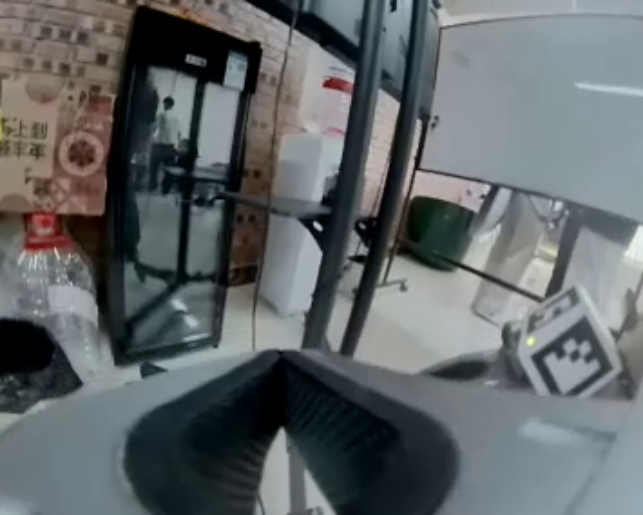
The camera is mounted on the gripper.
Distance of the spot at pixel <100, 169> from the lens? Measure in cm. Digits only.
47

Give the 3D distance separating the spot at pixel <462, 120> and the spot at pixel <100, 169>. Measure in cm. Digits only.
156

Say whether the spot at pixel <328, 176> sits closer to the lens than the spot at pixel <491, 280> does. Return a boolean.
True

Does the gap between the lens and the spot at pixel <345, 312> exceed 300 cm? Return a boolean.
False

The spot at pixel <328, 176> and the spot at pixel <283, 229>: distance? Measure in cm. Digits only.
32

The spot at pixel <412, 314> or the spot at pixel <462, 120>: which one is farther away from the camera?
spot at pixel <412, 314>

